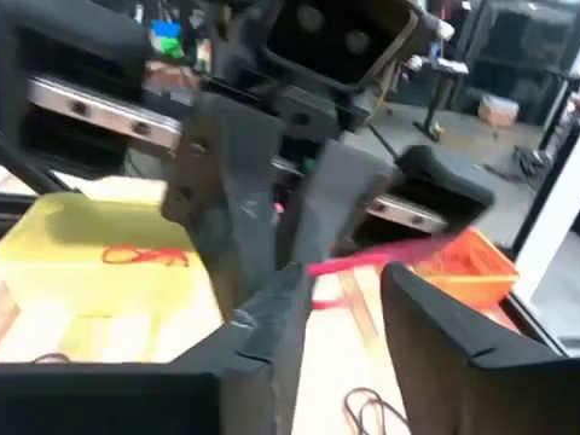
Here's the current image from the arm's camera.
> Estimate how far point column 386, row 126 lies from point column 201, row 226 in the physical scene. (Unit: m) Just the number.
4.241
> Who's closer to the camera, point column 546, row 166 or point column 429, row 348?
point column 429, row 348
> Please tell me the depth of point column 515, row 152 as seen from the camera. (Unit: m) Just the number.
3.755
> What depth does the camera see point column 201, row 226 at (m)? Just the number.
0.143
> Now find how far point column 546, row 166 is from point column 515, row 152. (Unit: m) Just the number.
0.389
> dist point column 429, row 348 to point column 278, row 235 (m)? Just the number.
0.081
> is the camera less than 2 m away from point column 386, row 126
No
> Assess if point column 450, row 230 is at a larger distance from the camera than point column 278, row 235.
Yes
